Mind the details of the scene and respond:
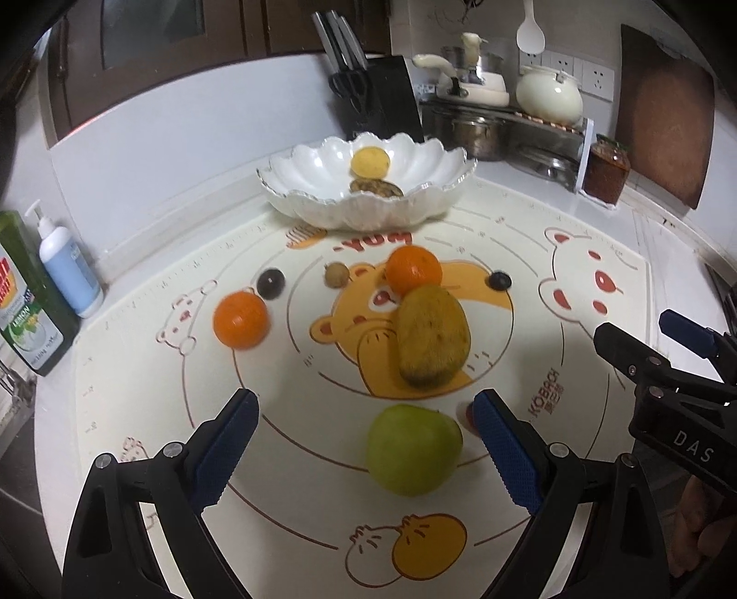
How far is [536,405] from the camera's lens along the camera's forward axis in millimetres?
160

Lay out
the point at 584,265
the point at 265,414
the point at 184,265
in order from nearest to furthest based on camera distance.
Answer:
the point at 265,414 → the point at 584,265 → the point at 184,265

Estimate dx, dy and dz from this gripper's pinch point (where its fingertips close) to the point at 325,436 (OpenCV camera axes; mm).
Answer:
(-24, 40, 31)

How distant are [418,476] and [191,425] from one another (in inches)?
6.25

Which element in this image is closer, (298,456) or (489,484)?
(489,484)

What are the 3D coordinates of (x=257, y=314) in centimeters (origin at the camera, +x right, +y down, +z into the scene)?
(-8.1, 0.1, 20.2)

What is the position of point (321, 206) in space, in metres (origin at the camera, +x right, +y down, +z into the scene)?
(-0.042, -0.101, 0.254)

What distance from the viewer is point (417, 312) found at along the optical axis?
0.18m

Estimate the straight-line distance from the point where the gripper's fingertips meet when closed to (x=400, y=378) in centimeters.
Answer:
6.2

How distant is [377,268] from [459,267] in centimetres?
8.0

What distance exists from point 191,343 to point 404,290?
0.624 feet

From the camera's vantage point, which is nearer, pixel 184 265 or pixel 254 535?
pixel 254 535

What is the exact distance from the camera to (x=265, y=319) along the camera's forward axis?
208mm

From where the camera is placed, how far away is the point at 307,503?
0.13 m

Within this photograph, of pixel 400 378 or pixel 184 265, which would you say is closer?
pixel 400 378

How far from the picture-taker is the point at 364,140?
0.42 meters

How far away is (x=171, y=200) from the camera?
34.5 cm

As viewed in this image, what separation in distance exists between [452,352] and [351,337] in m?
0.08

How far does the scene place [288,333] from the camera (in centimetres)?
22.0

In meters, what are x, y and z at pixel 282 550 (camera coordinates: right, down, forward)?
(-0.045, 0.130, 0.110)

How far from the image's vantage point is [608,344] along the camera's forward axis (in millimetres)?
107

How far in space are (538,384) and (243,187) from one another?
1.601ft

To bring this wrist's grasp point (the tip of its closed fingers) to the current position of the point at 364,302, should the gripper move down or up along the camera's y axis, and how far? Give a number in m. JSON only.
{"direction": "up", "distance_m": 0.044}

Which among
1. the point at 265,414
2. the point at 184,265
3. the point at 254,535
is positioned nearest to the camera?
the point at 254,535

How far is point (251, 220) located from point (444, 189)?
0.27 meters

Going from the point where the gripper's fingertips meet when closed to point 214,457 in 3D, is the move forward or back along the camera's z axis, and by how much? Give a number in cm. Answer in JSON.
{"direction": "back", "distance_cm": 6.0}

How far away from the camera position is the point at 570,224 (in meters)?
0.33
